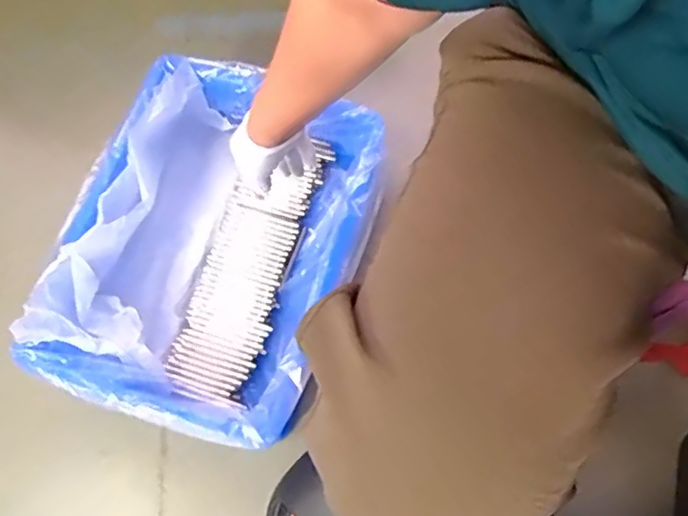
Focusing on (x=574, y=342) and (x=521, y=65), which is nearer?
(x=574, y=342)

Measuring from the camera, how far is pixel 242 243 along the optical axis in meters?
0.741

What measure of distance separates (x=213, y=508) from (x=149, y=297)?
259 mm

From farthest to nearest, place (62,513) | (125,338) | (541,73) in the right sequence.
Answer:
(62,513), (125,338), (541,73)

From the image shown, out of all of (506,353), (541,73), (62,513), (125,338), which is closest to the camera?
(506,353)

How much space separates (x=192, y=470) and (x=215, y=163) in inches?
15.35

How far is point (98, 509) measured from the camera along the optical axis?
0.739 metres

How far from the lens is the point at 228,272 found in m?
0.725

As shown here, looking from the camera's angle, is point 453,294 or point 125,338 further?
point 125,338

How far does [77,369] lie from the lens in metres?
0.623

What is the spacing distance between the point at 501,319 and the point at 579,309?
0.038m

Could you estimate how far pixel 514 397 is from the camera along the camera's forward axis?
0.830 feet

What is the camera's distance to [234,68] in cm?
71.9

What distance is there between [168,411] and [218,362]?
97 millimetres

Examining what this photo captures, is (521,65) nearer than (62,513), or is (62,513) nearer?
(521,65)

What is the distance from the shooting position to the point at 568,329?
26.4 cm

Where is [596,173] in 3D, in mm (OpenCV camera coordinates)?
(135, -45, 308)

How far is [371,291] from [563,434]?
11.1 cm

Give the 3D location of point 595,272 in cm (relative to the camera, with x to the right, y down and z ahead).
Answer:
(12.5, 0.7, 28.6)

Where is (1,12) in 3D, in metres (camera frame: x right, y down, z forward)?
(-0.543, -0.390, 0.944)

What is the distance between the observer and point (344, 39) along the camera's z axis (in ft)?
1.375

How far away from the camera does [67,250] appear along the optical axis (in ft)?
2.095

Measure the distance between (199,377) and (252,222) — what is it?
0.665 feet
